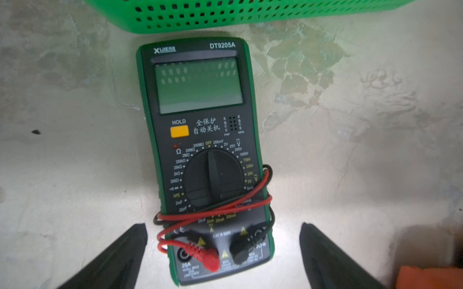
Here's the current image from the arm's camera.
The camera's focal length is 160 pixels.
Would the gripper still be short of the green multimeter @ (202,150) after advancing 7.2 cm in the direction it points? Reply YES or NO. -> NO
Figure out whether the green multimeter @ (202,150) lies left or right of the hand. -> Left
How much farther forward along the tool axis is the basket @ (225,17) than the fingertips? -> 9.7 cm
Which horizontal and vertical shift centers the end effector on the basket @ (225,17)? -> 0.0 cm to the right, 11.2 cm up
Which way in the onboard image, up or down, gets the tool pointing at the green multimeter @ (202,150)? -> Up
